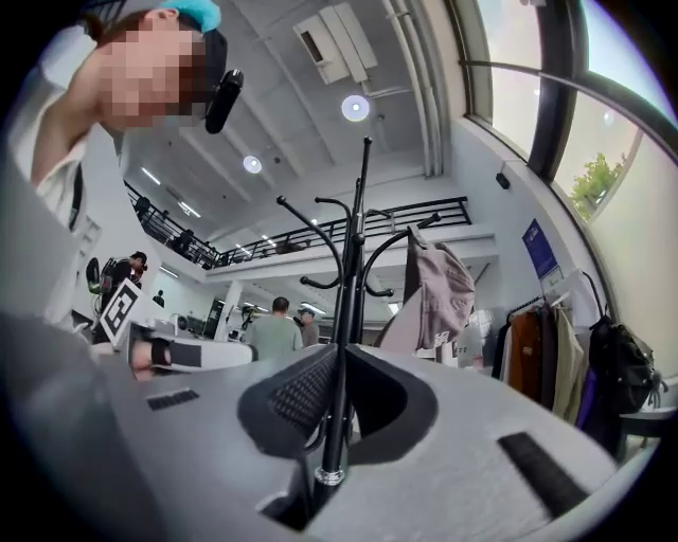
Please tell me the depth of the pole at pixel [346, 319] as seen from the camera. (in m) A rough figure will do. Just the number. 0.3
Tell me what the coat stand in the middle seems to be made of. The coat stand seems to be made of black-painted metal.
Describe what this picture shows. A fisheye view of a bright, high-ceilinged indoor space shows a black coat stand with a cap hanging on it between dark gripper fingers, with several people, a rack of clothes, a railed upper level and large windows around it.
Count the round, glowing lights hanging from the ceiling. There are two round, glowing lights on the ceiling.
